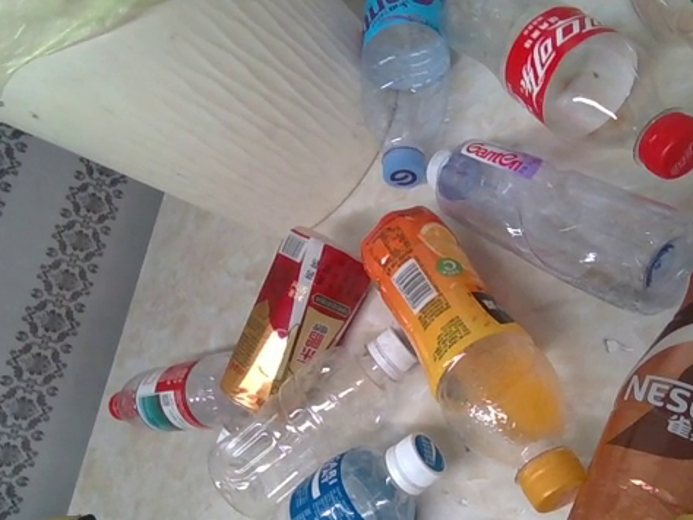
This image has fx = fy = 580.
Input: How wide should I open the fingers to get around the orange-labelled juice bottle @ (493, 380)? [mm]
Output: 57
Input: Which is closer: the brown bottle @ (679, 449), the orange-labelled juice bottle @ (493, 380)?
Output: brown bottle
